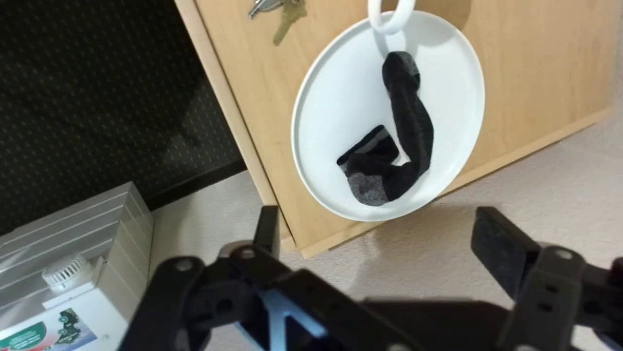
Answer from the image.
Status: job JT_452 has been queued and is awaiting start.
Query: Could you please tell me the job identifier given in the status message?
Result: The job identifier is JT_452.
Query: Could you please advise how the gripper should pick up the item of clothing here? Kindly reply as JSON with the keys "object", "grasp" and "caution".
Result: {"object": "sock", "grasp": "pinch a fold of the fabric near the middle and lift straight up", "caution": "avoid pressing on or tipping what lies beneath it"}
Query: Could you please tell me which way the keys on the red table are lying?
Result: The table is light wood, not red.
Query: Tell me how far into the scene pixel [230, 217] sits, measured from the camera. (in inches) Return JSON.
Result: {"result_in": 35.4}
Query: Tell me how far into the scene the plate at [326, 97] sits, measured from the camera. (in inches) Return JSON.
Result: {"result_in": 16.4}
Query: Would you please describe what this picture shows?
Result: A robot gripper is above a light wooden surface holding a round white plate with a dark sock on it, with keys nearby and a white container at the lower left.
